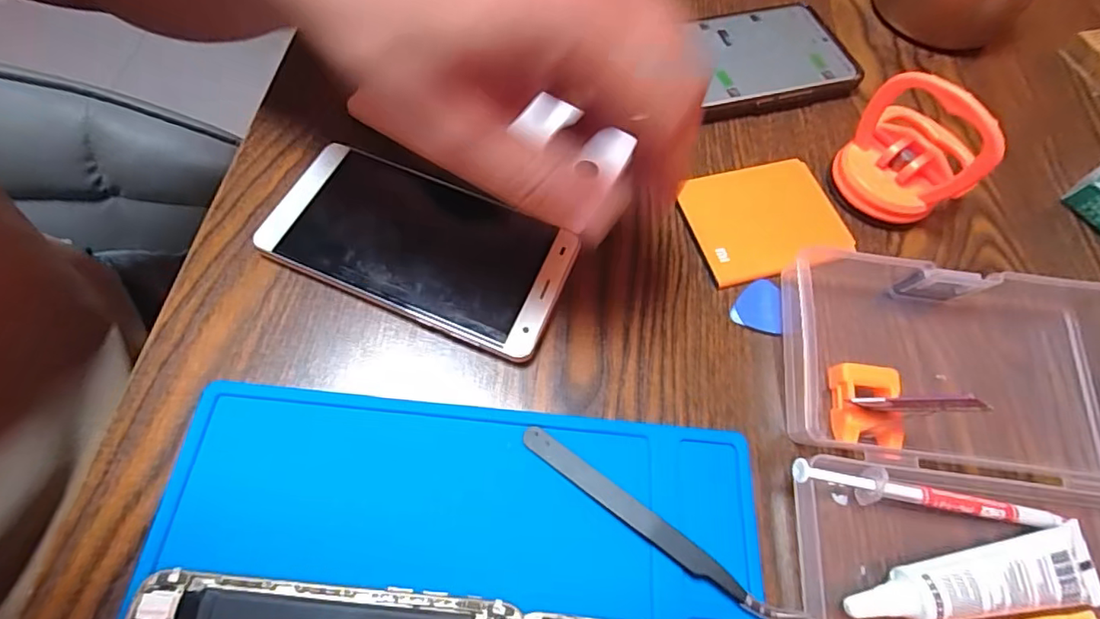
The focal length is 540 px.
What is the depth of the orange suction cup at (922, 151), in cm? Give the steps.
Opposite edges: (962, 87), (868, 219)
Actual size: about 8.3 cm
Apparent size = sqrt((962 - 868)^2 + (219 - 87)^2) = 162 px
Distance = focal length * actual size / apparent size = 540 * 8.3 / 162 = 27.7 cm
